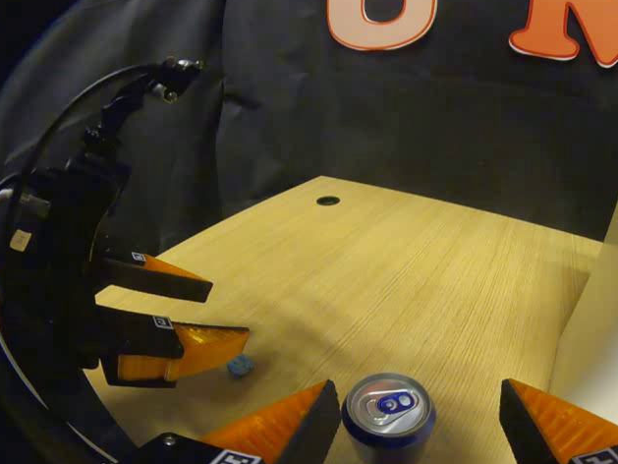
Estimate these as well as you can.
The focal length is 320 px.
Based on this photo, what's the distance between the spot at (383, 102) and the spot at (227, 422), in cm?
That's roughly 57.7 cm.
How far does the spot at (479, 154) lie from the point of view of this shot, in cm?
It's roughly 45.9 cm from the lens.
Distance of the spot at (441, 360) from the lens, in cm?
Roughly 23.4 cm.
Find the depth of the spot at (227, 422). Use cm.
I'd estimate 20.3 cm.
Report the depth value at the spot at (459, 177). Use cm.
That's 50.3 cm.
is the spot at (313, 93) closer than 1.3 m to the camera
Yes
